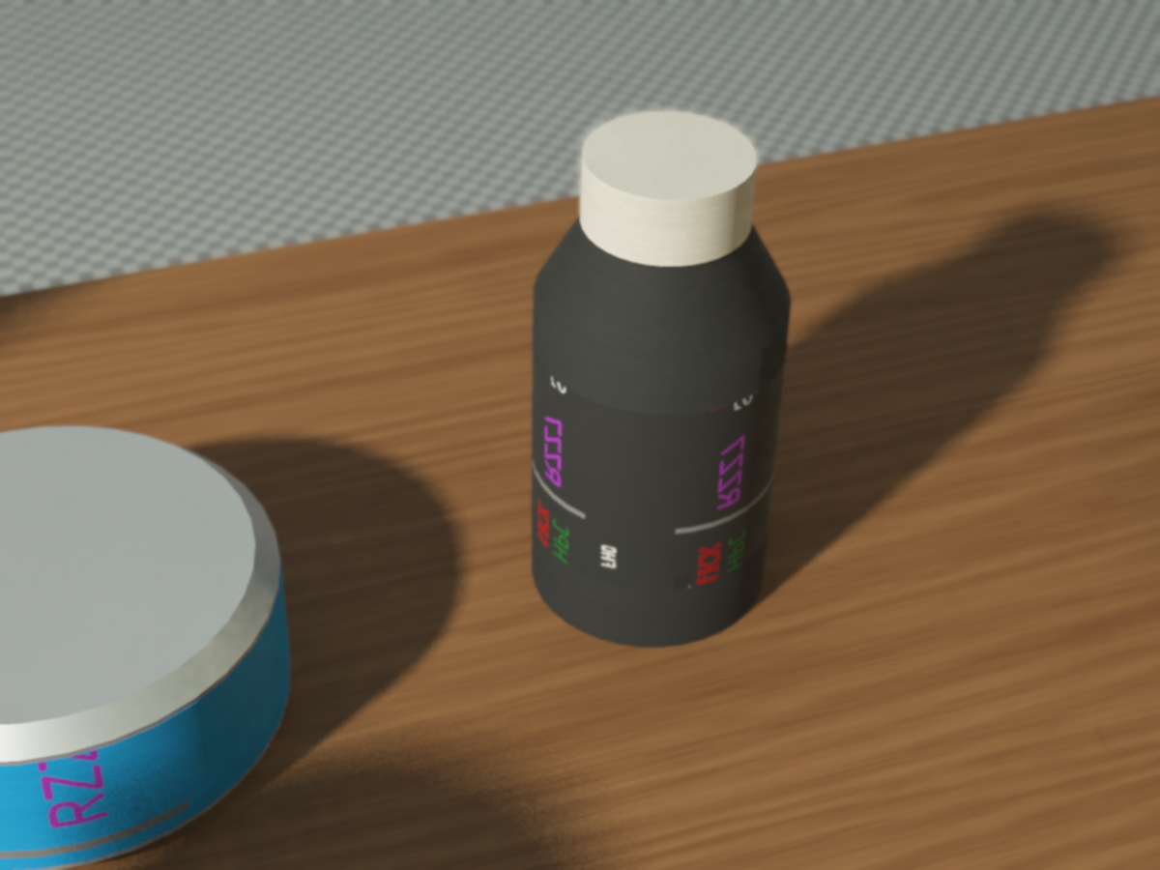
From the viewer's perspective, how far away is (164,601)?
34.5cm

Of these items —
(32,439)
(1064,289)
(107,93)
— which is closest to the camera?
(32,439)

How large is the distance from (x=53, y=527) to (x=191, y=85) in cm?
198.3

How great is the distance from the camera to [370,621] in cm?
39.3

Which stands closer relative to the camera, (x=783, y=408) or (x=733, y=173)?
(x=733, y=173)

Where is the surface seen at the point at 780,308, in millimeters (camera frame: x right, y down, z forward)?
(35, -22, 359)

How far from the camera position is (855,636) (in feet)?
1.285

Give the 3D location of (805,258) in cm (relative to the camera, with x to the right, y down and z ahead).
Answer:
(5.5, -4.3, 49.5)

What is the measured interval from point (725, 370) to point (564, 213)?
0.168 meters

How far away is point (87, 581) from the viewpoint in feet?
1.143

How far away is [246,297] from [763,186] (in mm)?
136

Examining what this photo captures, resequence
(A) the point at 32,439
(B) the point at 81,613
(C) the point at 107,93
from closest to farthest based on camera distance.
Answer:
(B) the point at 81,613
(A) the point at 32,439
(C) the point at 107,93

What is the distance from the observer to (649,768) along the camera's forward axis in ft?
1.194

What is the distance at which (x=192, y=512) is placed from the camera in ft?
1.191

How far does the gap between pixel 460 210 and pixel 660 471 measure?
1.736 meters

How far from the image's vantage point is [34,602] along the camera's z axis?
1.128 feet

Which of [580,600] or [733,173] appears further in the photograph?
[580,600]

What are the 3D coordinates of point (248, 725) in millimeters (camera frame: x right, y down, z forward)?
(-57, 50, 350)

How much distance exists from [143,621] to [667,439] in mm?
95

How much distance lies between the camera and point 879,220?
1.671 ft

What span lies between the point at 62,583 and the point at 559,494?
0.090 metres

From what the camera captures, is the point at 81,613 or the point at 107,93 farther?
the point at 107,93

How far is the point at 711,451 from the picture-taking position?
1.183 feet
